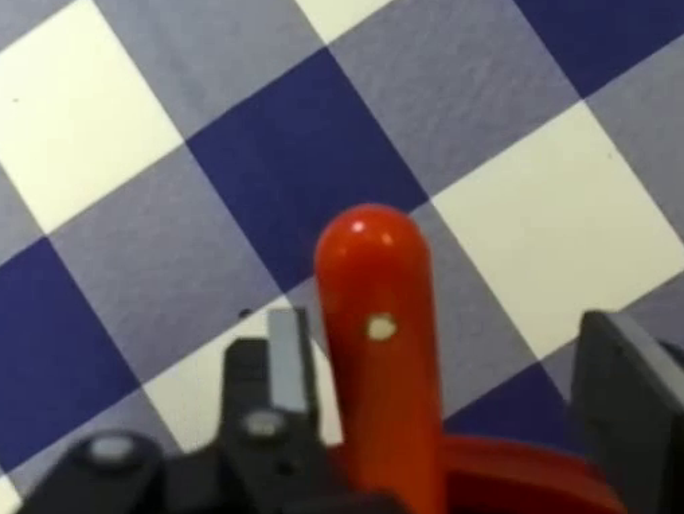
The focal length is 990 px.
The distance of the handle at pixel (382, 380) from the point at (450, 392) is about 8 cm.
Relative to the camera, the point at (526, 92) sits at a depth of 23 cm.
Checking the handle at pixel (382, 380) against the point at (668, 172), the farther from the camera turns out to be the point at (668, 172).
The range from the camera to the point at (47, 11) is 23 cm.
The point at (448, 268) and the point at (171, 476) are 12 cm apart.
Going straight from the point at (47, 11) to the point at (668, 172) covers 15 cm.
